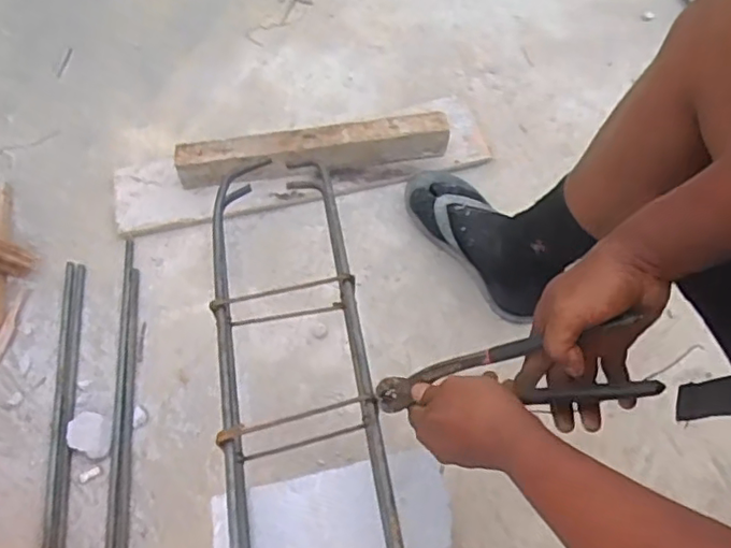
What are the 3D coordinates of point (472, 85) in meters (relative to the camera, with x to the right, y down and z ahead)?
(0.183, -0.323, 1.096)

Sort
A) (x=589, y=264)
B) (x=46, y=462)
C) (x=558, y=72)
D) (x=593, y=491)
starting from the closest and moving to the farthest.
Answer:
(x=593, y=491), (x=589, y=264), (x=46, y=462), (x=558, y=72)

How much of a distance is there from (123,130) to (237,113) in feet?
0.617

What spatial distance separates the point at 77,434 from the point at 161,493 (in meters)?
0.128

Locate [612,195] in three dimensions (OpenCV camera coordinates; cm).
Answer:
(23.5, -7.5, 60.9)

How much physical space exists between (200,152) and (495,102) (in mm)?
495

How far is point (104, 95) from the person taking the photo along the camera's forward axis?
1086 millimetres

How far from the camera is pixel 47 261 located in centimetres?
92.7

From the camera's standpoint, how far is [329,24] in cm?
118.9

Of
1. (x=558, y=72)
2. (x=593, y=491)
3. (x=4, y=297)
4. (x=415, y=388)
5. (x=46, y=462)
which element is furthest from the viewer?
(x=558, y=72)

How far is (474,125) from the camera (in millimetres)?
1024

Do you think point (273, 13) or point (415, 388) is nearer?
point (415, 388)

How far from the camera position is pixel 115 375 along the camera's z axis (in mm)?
823

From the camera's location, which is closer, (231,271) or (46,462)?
(46,462)

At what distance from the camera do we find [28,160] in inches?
39.91

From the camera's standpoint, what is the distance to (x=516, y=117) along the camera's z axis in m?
1.053

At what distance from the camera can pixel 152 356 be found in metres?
0.837

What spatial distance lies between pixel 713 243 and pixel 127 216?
2.543 feet

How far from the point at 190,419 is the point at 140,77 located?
2.051 feet

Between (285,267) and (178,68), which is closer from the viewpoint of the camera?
(285,267)

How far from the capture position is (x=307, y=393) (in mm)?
807

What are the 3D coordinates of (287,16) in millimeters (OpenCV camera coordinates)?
(-144, -476, 1183)

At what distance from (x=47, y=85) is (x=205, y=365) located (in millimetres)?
627
